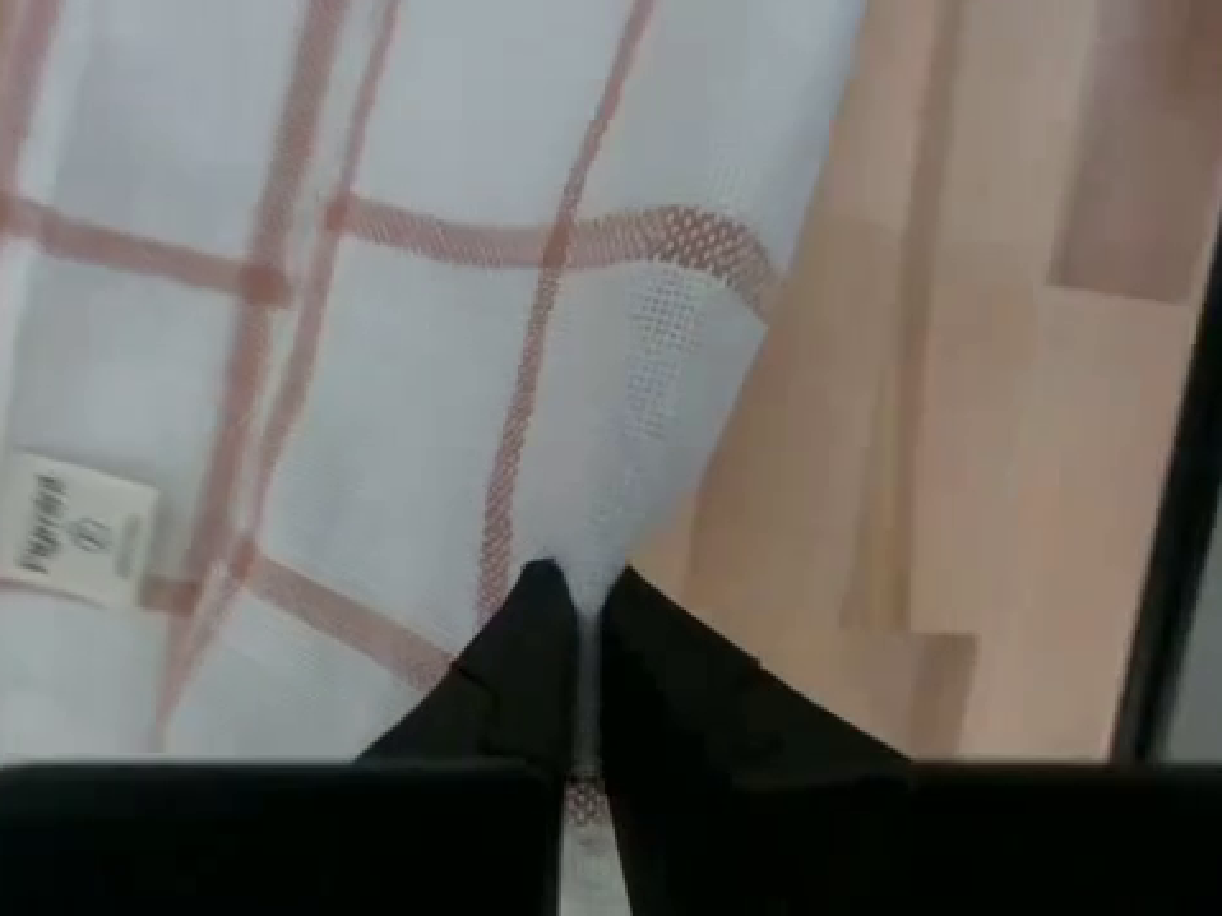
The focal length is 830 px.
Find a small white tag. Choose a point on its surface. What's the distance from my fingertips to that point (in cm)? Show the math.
Where the fingertips would meet: at (586, 611), depth ≈ 11.0 cm
Small white tag: at (70, 537), depth ≈ 16.2 cm
Forward = object depth − fingertip depth = 16.2 − 11.0 = 5.2 cm
Right of the fingertips ≈ -9.7 cm
Down from the fingertips ≈ -0.5 cm
Total distance = √(forward² + right² + down²) = √(5.2² + (-9.7)² + (-0.5)²) = 11.0 cm
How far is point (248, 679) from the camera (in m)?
0.156
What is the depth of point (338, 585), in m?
0.152
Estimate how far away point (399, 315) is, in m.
0.156
